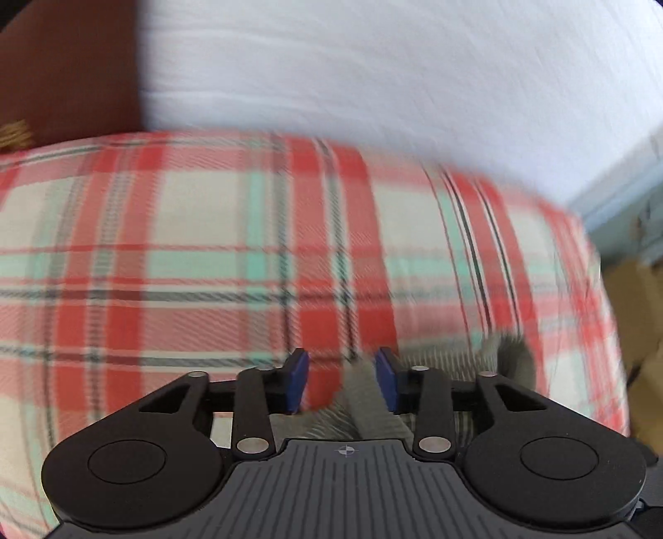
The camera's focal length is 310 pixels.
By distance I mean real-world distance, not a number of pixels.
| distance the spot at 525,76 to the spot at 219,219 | 389 mm |
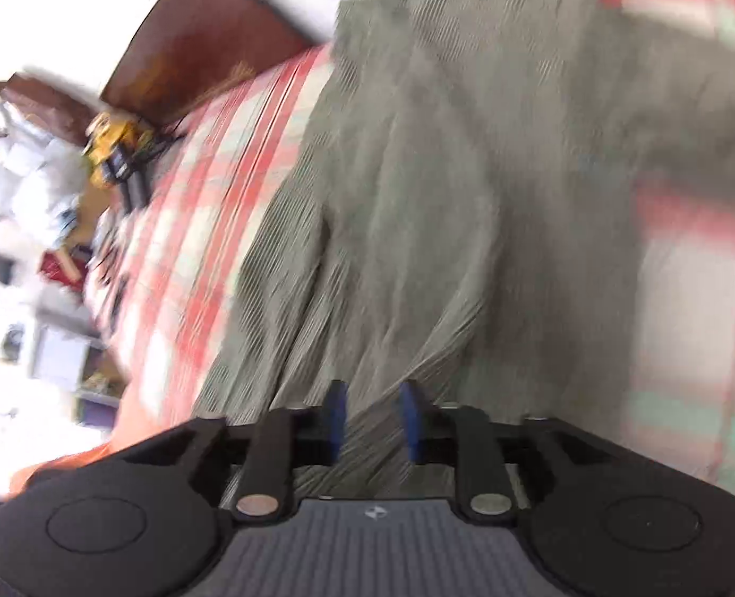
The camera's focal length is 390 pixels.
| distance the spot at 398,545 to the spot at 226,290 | 410 mm |
